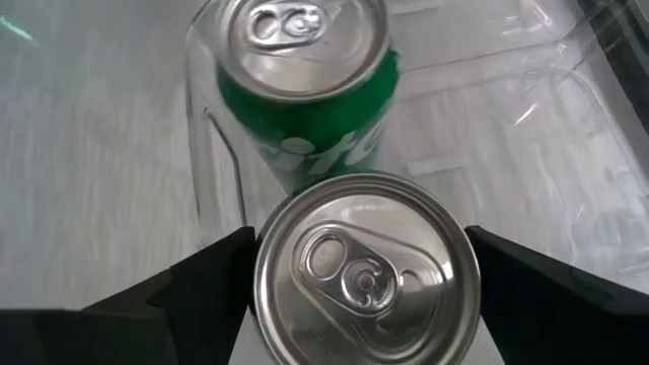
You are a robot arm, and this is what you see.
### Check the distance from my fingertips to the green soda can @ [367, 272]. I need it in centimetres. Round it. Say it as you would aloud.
three centimetres

